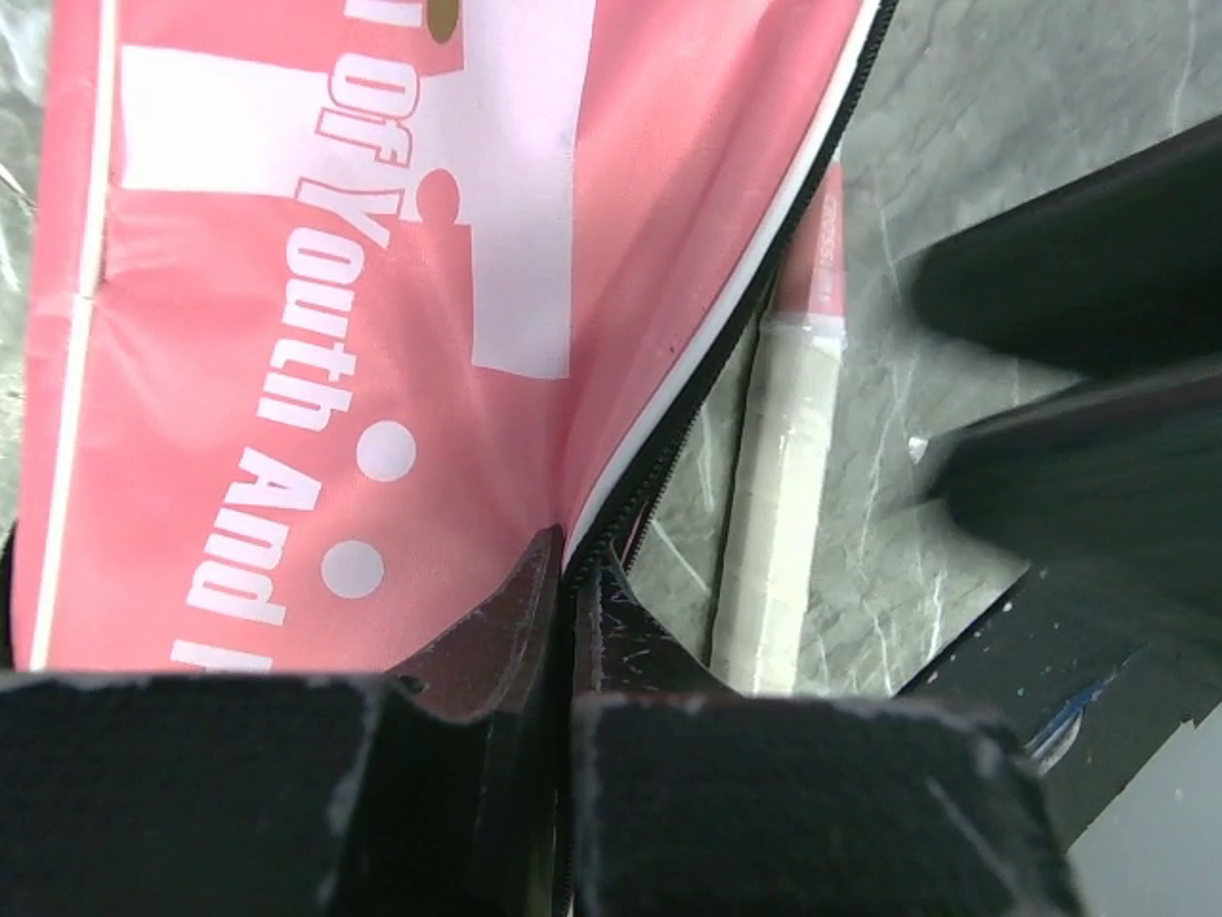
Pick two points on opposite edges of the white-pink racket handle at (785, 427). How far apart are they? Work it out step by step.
Physical size ≈ 2.5 cm
Endpoints: (744, 422), (831, 434)
Size in pixels = √((831 − 744)² + (434 − 422)²) = 88 px
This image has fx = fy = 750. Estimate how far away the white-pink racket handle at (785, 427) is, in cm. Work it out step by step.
Distance from the camera = focal length × physical size / size in pixels = 750 × 2.5 / 88 = 21.3 cm
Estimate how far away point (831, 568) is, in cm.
24.9
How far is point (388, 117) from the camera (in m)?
0.17
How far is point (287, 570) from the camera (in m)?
0.17
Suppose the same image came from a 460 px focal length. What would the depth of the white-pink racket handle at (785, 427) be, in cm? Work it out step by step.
Distance from the camera = focal length × physical size / size in pixels = 460 × 2.5 / 88 = 13.1 cm
